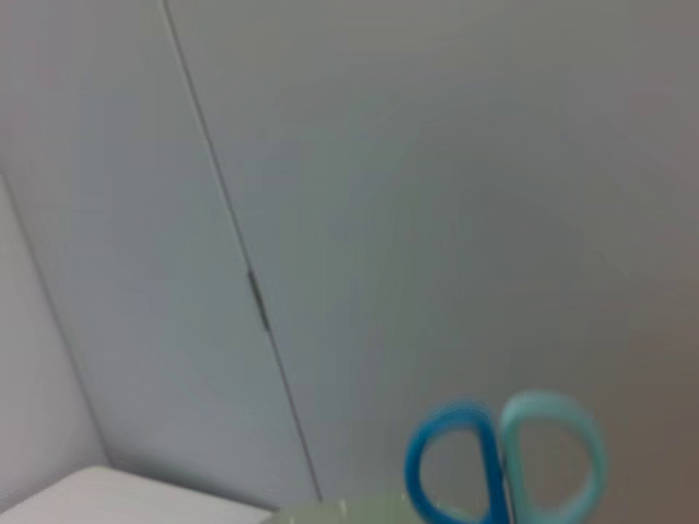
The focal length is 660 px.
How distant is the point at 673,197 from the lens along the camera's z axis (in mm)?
271

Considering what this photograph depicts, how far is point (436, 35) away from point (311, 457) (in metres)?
0.322

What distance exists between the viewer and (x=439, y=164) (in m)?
0.334

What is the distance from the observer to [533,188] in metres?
0.306

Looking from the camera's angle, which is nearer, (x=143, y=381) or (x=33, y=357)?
(x=143, y=381)

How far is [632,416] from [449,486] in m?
0.135

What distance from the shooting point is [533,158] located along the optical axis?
30.1 cm

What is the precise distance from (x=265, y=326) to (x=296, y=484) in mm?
137

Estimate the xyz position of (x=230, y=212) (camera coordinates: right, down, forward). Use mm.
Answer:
(-88, -36, 463)

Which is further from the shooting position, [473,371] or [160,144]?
[160,144]

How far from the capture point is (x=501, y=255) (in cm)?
32.9

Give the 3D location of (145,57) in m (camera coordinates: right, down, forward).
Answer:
(-0.149, -0.146, 0.472)

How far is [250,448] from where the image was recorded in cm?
55.5

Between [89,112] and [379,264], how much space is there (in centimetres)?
31.6

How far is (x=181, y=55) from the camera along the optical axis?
17.40 inches

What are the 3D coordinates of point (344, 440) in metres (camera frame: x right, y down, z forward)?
(-0.009, 0.123, 0.461)

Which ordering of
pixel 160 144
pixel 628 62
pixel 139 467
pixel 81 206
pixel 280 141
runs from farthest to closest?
pixel 139 467 > pixel 81 206 > pixel 160 144 > pixel 280 141 > pixel 628 62

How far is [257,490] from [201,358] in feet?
0.407

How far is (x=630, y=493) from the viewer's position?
328mm

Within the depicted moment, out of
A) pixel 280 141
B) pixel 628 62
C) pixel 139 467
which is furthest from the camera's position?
pixel 139 467

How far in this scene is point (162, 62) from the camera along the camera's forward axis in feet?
1.510

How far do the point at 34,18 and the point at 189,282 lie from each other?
266 millimetres
